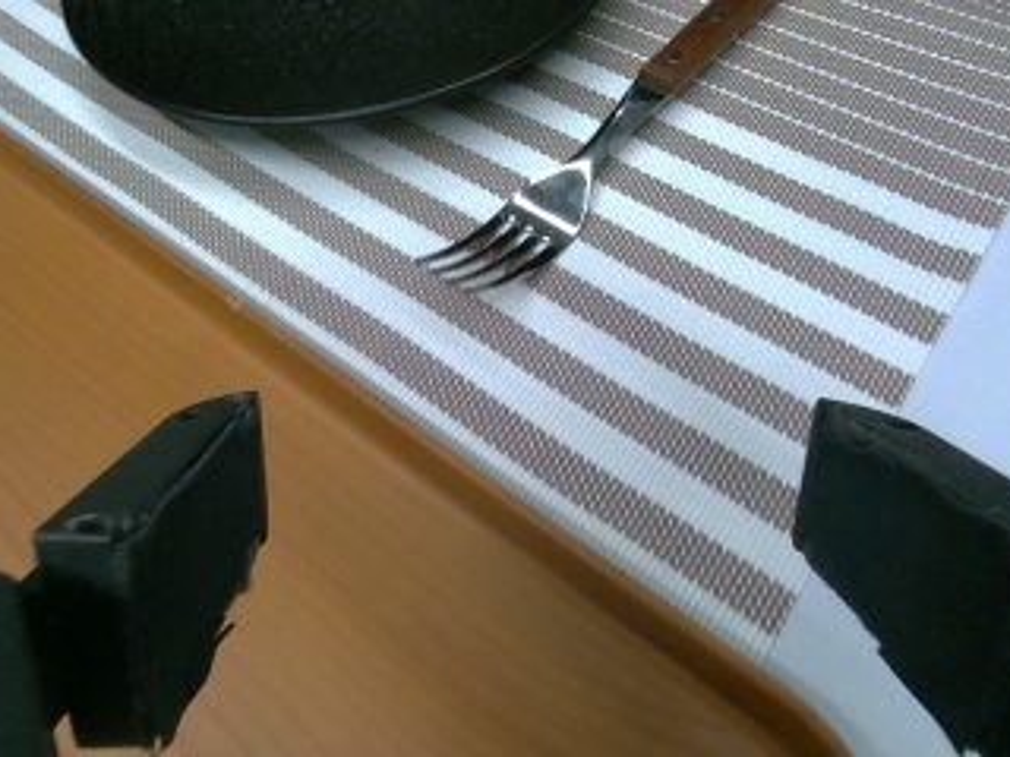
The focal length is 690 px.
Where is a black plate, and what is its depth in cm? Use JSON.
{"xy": [254, 61], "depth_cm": 23.7}
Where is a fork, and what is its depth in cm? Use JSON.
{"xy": [525, 234], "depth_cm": 20.6}
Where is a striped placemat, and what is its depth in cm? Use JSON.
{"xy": [759, 282], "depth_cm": 19.3}
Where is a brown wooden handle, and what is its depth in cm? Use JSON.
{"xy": [667, 70], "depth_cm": 21.6}
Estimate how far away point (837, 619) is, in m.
0.151
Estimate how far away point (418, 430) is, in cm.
16.7
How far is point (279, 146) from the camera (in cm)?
23.3
